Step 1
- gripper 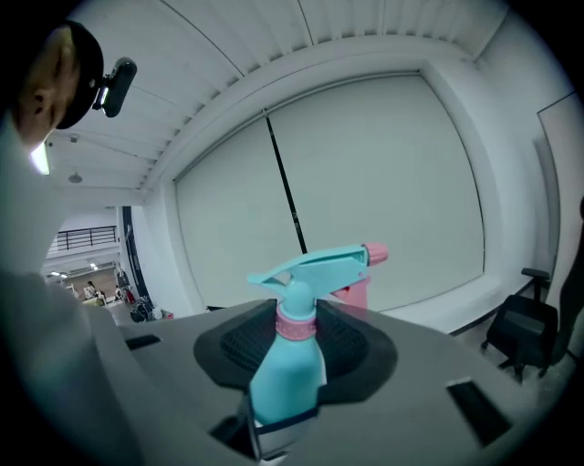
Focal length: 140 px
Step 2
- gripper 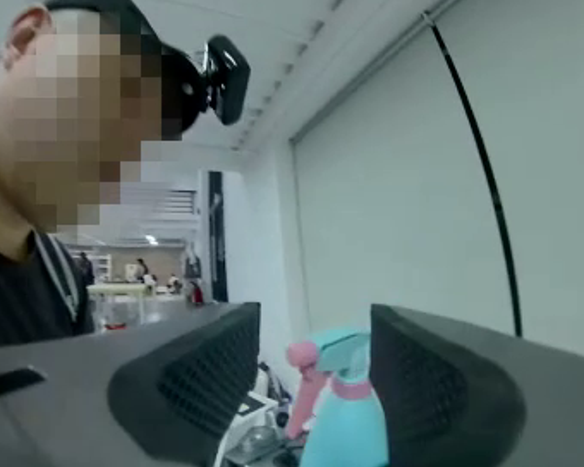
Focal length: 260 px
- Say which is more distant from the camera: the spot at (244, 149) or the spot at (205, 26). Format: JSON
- {"value": "spot at (244, 149)"}
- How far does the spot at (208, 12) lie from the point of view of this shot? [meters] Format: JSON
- {"value_m": 1.23}
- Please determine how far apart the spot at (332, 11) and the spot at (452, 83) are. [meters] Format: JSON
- {"value_m": 0.97}
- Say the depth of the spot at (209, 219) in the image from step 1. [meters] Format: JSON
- {"value_m": 1.49}
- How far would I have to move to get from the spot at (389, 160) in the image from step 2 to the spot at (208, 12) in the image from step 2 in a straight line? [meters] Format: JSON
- {"value_m": 1.49}
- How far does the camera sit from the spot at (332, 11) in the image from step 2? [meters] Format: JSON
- {"value_m": 1.28}
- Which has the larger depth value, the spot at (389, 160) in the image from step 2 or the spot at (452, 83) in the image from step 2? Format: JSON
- {"value": "spot at (389, 160) in the image from step 2"}
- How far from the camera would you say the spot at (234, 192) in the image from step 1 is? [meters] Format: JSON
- {"value_m": 1.32}
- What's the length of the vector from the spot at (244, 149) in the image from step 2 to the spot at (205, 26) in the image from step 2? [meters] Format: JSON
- {"value_m": 1.86}
